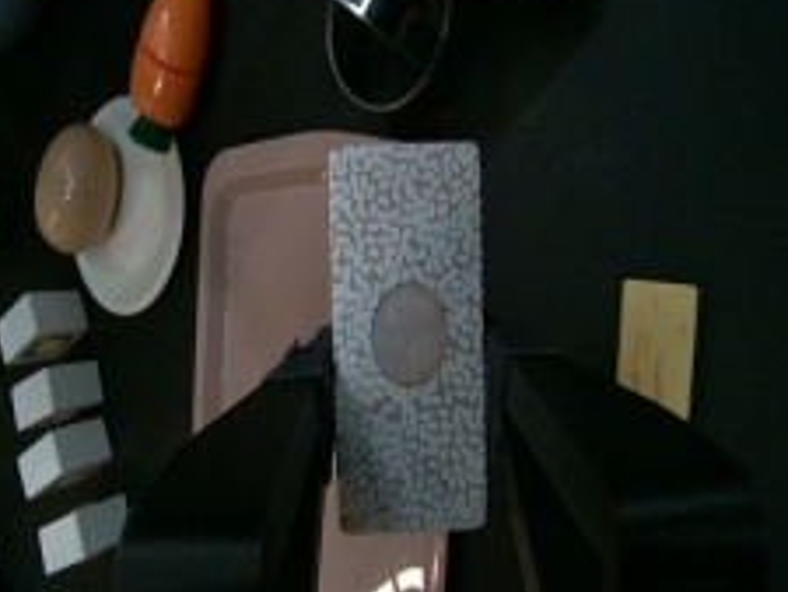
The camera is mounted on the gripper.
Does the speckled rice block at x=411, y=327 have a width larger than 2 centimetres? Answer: Yes.
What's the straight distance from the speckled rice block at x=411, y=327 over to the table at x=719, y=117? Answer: 16.6 centimetres.
